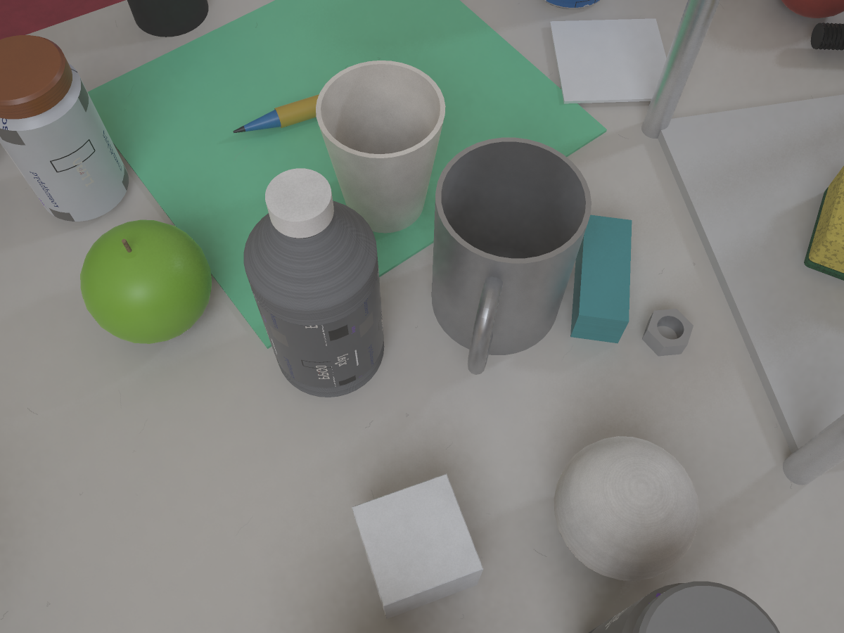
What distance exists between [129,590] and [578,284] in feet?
1.038

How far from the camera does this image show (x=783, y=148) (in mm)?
569

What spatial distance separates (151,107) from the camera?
590 mm

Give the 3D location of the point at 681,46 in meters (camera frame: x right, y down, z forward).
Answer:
(0.167, -0.174, 0.509)

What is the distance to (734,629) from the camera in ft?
0.957

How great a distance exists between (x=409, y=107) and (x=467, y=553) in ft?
0.915

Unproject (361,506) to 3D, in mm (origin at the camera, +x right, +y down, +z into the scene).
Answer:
(-31, 97, 406)

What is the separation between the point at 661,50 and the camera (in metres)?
0.620

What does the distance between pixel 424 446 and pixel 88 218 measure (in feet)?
0.910

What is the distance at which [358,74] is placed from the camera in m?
0.489

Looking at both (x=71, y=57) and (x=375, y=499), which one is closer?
(x=375, y=499)

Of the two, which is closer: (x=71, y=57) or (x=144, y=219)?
(x=144, y=219)

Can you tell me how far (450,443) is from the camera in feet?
1.543

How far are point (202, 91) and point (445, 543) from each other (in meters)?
0.391

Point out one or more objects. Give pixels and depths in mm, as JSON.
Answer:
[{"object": "block", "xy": [417, 545], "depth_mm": 396}, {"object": "jar", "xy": [56, 131], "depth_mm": 467}]

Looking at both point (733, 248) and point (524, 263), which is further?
point (733, 248)

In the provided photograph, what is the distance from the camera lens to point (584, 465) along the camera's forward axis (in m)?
0.402

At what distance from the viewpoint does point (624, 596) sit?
16.92 inches
